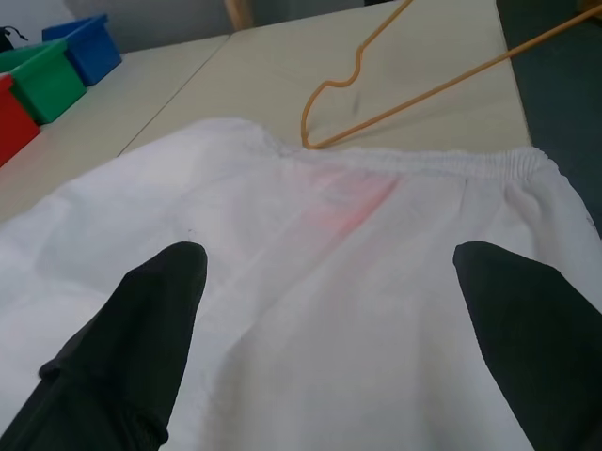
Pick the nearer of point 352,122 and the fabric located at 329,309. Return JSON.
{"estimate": "fabric located at 329,309"}

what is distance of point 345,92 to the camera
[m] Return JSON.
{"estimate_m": 0.379}

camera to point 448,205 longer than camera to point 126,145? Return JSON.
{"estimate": false}

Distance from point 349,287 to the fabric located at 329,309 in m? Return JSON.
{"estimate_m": 0.016}

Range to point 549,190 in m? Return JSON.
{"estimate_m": 0.206}

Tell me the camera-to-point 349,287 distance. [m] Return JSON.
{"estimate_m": 0.195}

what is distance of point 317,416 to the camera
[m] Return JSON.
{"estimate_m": 0.158}

